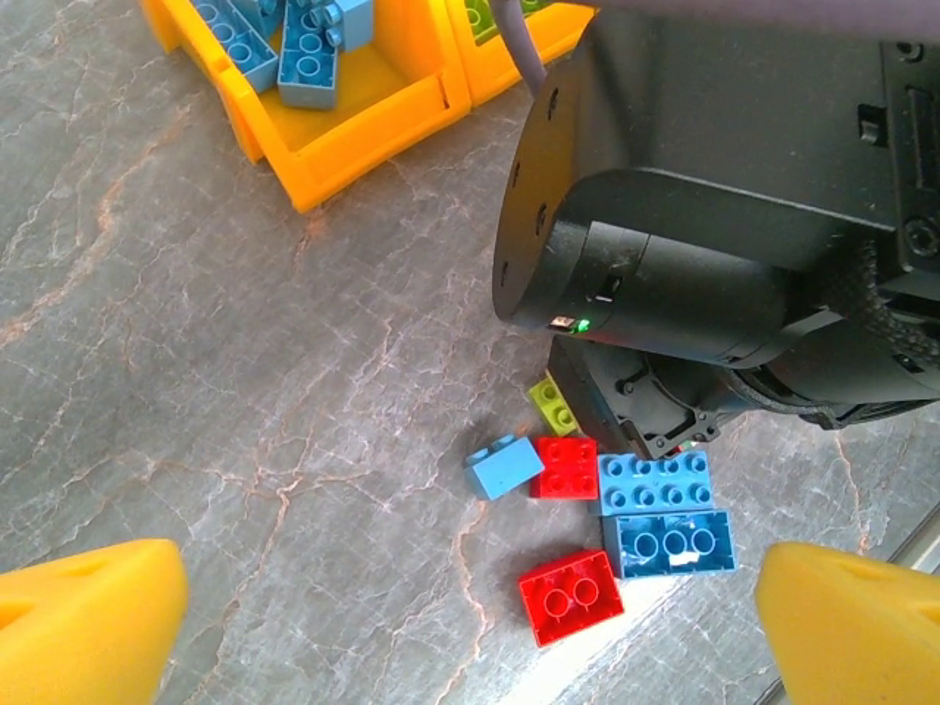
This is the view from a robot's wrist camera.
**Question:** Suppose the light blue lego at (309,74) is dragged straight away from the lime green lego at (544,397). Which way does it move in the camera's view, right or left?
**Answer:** Left.

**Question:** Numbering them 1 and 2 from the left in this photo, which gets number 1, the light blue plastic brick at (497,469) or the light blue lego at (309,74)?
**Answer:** The light blue lego.

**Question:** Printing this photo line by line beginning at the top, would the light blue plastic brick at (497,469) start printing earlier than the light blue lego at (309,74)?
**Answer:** No.

